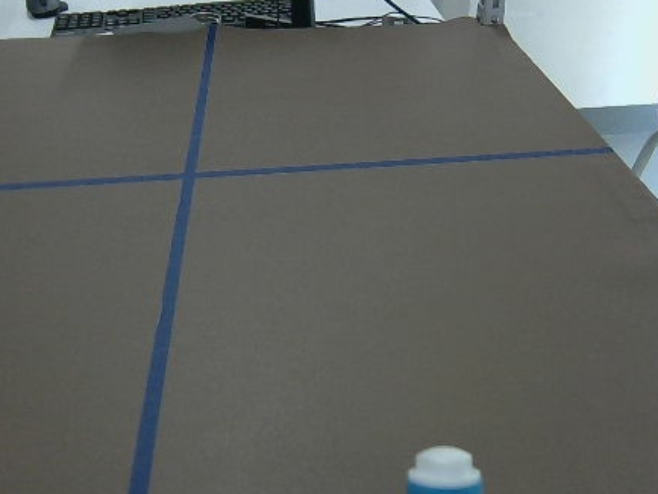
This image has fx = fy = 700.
the point at 352,250 depth:
0.538 meters.
sensor-to-point at 382,308 distance:
0.482 meters.
the point at 347,220 distance from lens:
0.574 meters.
